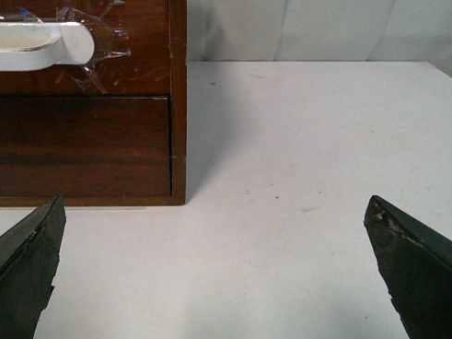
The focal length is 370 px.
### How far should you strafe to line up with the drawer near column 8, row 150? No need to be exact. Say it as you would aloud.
left by six inches

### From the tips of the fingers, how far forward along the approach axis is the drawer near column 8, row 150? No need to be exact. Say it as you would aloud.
seven inches

